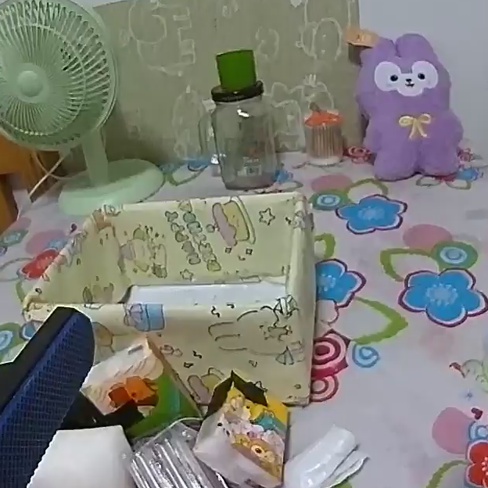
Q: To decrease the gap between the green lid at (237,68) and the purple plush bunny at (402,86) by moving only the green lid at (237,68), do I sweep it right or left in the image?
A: right
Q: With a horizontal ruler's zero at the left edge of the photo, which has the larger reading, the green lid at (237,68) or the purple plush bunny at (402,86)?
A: the purple plush bunny
